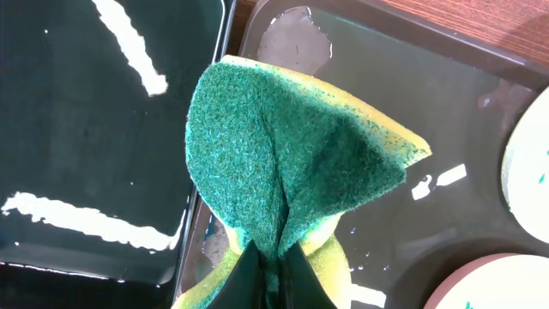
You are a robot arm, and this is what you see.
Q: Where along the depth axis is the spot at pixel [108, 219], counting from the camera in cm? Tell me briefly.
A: Around 23.1 cm.
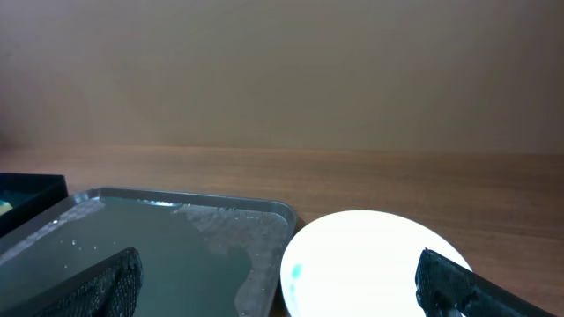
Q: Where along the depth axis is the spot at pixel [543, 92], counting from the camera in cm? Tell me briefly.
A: Around 49.9 cm.
